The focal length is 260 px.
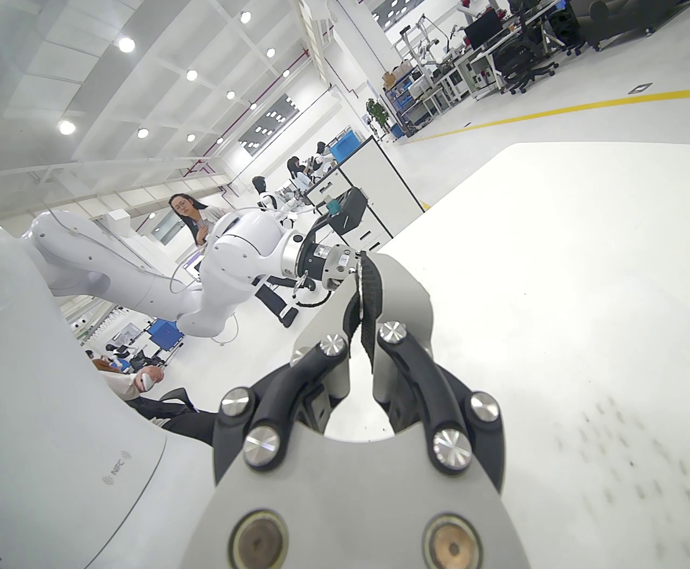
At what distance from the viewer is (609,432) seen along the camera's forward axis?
15.3 cm

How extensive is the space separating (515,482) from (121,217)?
6322 millimetres

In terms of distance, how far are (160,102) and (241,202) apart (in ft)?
8.435

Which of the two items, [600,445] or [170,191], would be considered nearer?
[600,445]

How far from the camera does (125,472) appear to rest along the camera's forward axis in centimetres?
27.2

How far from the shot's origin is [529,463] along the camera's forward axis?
0.572 ft

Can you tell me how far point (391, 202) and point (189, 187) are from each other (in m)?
5.701

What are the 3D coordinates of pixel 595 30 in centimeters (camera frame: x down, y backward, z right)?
(-272.9, -254.8, 284.0)

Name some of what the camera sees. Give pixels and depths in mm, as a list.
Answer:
- table (566, 242): 299 mm

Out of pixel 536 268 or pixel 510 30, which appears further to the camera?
pixel 510 30

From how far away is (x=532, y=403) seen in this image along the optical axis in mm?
202

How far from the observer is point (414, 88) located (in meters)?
5.404

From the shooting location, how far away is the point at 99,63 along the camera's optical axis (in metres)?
2.745

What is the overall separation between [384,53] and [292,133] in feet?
8.412

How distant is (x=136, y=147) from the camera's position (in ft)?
15.385

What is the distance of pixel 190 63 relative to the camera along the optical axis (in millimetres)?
3960

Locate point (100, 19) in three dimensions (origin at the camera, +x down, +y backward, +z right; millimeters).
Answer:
(-2664, -2314, -2634)

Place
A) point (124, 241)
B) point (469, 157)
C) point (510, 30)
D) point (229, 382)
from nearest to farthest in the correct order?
1. point (229, 382)
2. point (469, 157)
3. point (510, 30)
4. point (124, 241)
